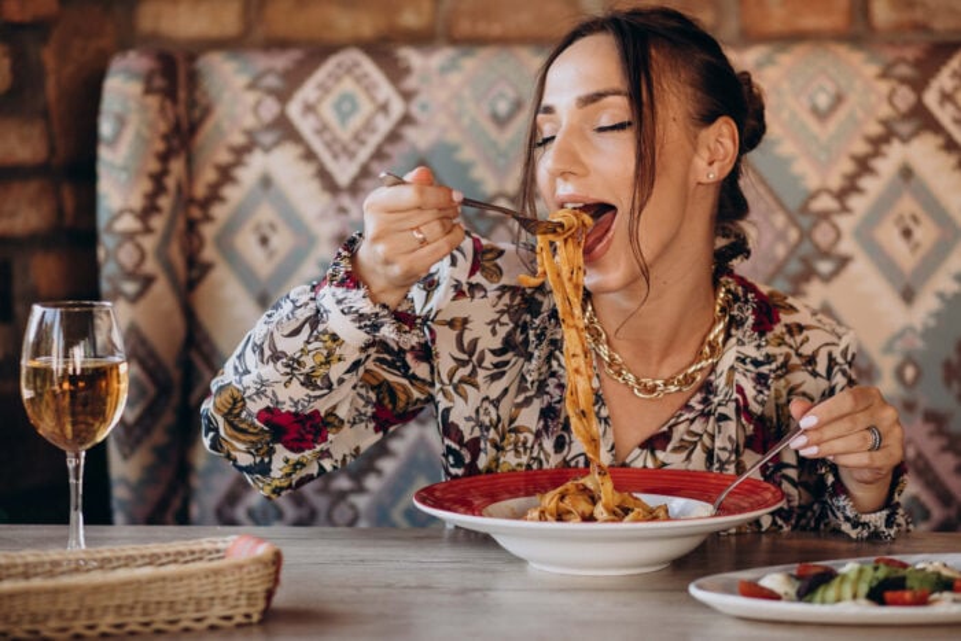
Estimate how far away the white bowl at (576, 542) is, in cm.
118.6
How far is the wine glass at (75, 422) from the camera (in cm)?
116.5
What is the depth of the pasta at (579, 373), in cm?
146.1
